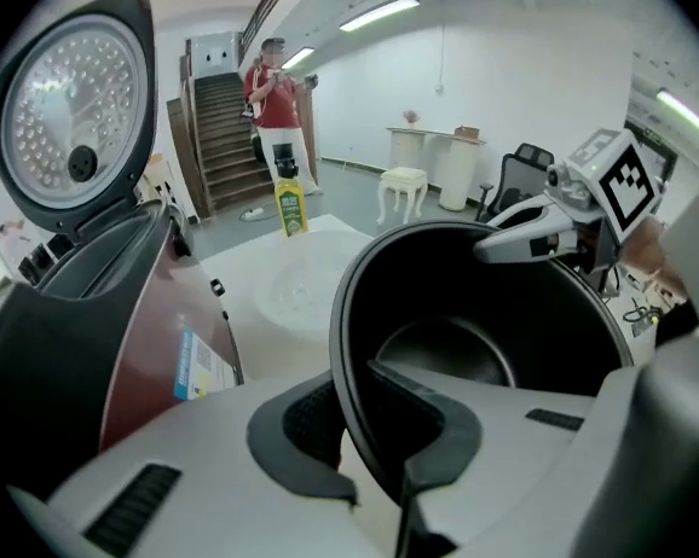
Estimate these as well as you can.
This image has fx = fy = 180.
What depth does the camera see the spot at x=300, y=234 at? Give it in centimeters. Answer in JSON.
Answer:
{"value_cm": 35.4}
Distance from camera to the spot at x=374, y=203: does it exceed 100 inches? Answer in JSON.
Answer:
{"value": false}
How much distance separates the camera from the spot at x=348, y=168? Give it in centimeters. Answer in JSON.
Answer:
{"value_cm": 296.3}
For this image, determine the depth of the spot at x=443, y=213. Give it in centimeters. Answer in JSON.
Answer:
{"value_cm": 171.9}
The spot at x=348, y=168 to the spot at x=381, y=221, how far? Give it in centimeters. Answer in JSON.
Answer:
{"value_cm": 214.4}
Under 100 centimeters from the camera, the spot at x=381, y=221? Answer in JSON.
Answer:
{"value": false}
